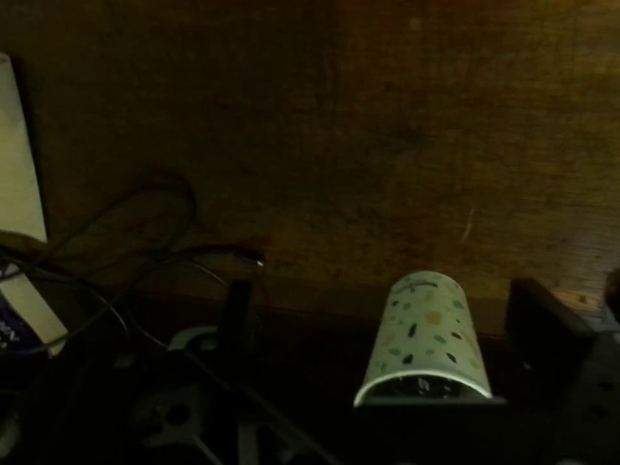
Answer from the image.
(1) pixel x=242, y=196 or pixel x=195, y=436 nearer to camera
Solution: pixel x=195, y=436
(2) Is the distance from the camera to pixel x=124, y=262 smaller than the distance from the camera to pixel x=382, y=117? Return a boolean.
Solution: False
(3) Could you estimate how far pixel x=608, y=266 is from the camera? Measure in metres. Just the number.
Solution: 0.343
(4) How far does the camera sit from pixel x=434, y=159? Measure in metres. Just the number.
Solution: 0.326
